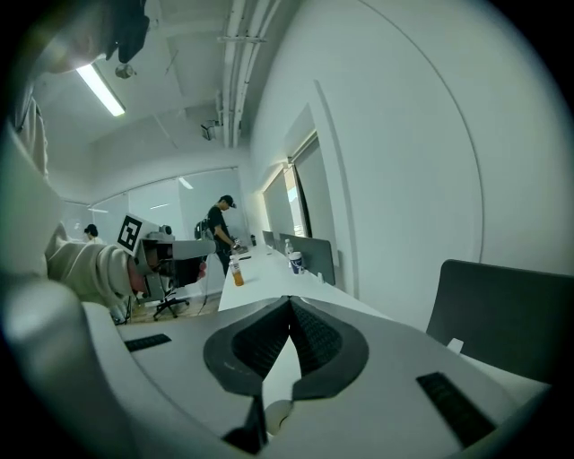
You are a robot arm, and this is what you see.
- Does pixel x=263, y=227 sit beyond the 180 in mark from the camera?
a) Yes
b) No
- b
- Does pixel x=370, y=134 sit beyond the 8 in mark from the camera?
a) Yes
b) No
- a
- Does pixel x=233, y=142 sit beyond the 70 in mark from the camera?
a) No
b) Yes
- b
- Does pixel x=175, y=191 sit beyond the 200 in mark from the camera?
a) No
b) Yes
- a
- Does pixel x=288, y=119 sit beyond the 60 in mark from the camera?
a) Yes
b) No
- b
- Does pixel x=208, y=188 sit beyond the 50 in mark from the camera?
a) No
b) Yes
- b
